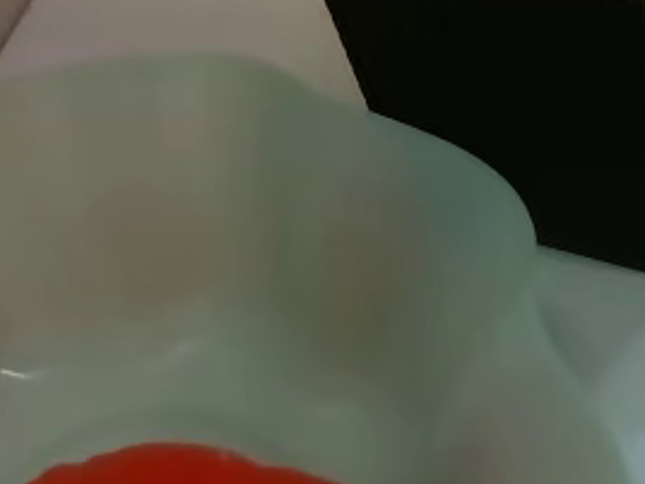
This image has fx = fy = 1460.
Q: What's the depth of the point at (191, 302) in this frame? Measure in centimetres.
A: The depth is 34.7 cm.
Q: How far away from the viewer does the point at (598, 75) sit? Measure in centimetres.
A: Depth: 27.2 cm.
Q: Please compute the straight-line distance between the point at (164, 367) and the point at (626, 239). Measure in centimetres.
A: About 11.2 cm.
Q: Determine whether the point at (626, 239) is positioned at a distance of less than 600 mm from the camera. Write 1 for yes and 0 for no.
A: 1
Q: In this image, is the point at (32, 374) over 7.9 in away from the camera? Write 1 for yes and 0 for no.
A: 1
